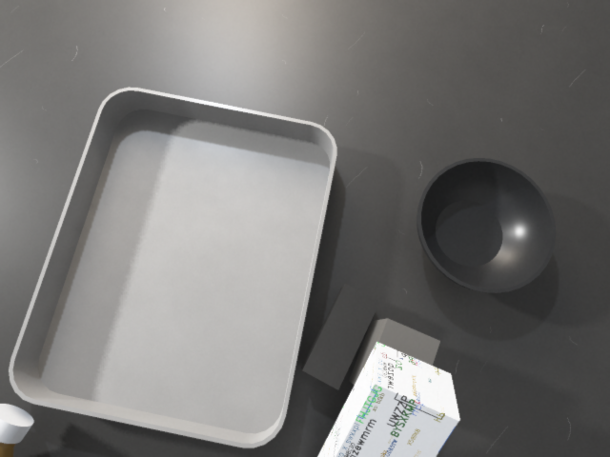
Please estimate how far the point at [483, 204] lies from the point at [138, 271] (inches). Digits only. 12.4
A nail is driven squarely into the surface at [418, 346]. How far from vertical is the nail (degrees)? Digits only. 0
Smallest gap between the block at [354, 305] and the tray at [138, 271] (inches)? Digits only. 0.2
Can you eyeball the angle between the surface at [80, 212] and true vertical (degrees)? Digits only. 0
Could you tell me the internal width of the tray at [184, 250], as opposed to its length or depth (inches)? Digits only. 8.0
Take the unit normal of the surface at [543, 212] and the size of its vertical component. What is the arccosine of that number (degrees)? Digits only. 76
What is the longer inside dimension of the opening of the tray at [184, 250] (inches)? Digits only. 10.2
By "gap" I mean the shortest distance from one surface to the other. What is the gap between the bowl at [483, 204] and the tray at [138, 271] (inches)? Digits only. 2.9
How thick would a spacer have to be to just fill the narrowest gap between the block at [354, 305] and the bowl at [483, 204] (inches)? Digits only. 2.1
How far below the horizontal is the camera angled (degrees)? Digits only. 76
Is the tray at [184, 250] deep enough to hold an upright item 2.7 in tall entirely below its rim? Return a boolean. False
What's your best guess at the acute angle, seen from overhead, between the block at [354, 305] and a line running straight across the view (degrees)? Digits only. 62
